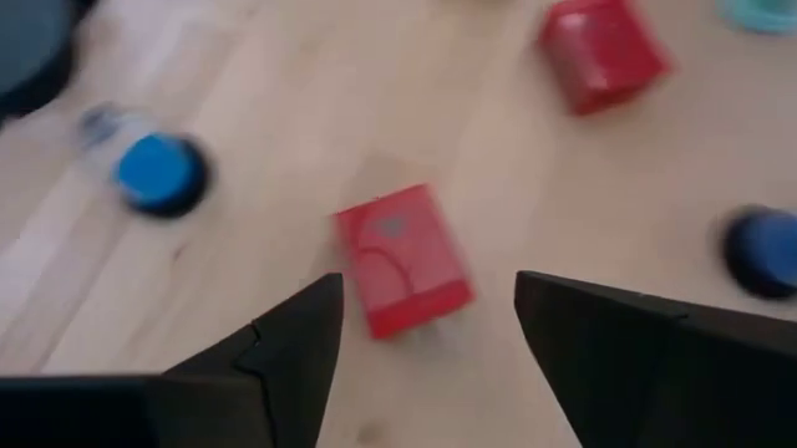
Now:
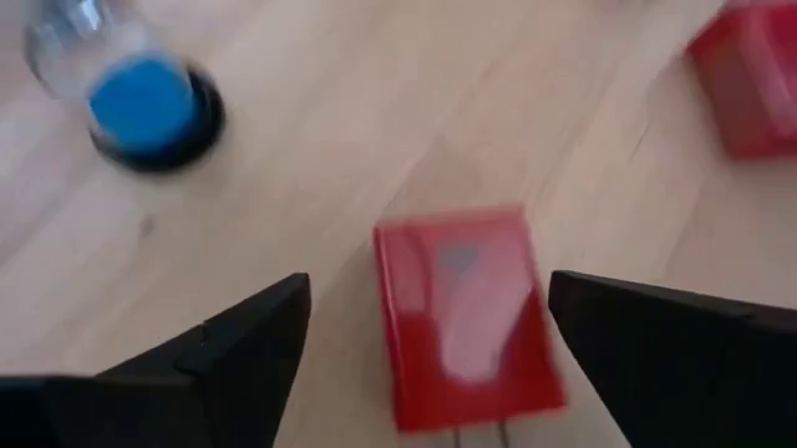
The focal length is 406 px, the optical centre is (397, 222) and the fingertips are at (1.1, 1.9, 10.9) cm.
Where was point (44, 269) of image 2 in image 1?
[111, 298]
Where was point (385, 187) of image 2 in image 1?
[336, 190]
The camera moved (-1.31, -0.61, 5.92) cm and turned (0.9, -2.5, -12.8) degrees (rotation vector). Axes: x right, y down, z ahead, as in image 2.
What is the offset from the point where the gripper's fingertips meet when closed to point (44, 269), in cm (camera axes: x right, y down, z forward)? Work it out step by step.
Same point in image 1: (111, 298)
Lens distortion: small
With the camera's turn undone = (111, 298) rotated by (-0.9, 2.5, 12.8) degrees = (126, 241)
Disparity in x = 126 - 44 = 82 px
Pixels from centre = 126 - 397 = -271 px
Depth = (focal length · move right - pixels from centre · move ahead) / disparity = (406 · (-1.31) - (-271) · 5.92) / 82 = (-531.86 - (-1604.32)) / 82 = 1072.46 / 82 = 13.1 cm
Right of the camera ≈ -11.6 cm
Down from the camera ≈ 1.5 cm
Offset = (right, down, depth) - fingertips = (-11.6, 1.5, 13.1) - (1.1, 1.9, 10.9) = (-12.7, -0.4, 2.2) cm
Between the fingers? no
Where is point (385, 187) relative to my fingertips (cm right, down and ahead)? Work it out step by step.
Same point in image 1: (336, 190)
Lens distortion: small
With the camera's turn undone = (336, 190) rotated by (-0.9, 2.5, 12.8) degrees = (362, 186)
Disparity in x = 362 - 385 = -23 px
Pixels from centre = 362 - 397 = -35 px
Depth = (focal length · move right - pixels from centre · move ahead) / disparity = (406 · (-1.31) - (-35) · 5.92) / (-23) = (-531.86 - (-207.2)) / (-23) = -324.66 / (-23) = 14.1 cm
Right of the camera = (x - centre x) · depth / focal length = (385 - 397) · 14.1 / 406 = -0.4 cm
Down from the camera = (y - centre y) · depth / focal length = (187 - 222) · 14.1 / 406 = -1.2 cm
Offset = (right, down, depth) - fingertips = (-0.4, -1.2, 14.1) - (1.1, 1.9, 10.9) = (-1.5, -3.1, 3.2) cm
Between the fingers? no
